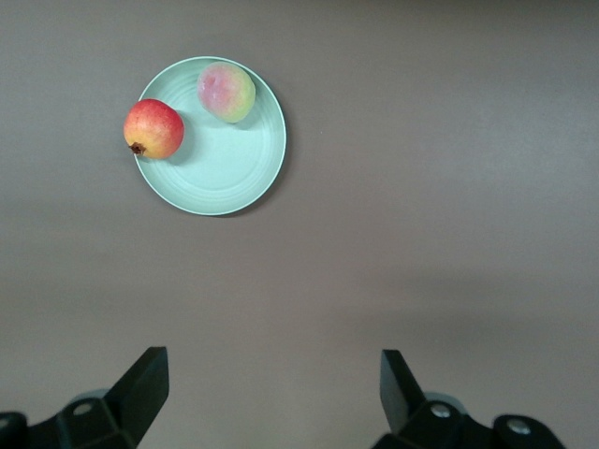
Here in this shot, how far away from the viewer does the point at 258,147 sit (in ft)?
1.792

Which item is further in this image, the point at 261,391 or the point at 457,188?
the point at 261,391

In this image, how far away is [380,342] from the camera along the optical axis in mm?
586

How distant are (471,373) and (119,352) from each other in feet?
1.910

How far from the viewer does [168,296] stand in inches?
22.97

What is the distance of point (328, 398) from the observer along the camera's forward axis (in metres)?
0.601

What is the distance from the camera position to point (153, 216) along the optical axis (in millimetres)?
568

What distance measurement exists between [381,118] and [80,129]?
1.511ft

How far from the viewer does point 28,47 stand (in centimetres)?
53.7

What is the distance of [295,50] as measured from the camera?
531mm

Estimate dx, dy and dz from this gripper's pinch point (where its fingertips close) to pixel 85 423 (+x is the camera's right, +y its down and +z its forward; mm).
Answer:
(-49, -5, -64)

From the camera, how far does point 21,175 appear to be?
56.3 cm

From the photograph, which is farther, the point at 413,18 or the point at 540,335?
the point at 540,335

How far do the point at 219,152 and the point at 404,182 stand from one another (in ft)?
0.937

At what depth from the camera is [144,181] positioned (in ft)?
1.842

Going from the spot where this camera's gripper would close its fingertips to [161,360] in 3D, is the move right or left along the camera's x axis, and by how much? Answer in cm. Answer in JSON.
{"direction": "left", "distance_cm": 4.5}

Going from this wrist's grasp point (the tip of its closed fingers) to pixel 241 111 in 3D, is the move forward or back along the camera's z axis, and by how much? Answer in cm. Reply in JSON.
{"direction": "forward", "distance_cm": 34.3}

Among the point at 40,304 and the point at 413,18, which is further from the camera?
the point at 40,304

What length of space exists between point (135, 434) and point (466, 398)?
616 millimetres

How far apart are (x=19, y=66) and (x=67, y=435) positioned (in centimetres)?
64.6

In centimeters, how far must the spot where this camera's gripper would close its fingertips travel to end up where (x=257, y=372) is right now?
47.5

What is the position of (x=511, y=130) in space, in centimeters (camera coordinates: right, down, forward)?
(31.4, -14.3, 53.8)

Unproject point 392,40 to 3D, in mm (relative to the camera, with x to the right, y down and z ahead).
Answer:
(132, -271, 525)

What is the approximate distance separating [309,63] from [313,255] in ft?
0.951

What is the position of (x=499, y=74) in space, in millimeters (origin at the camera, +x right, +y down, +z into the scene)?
(290, -223, 528)
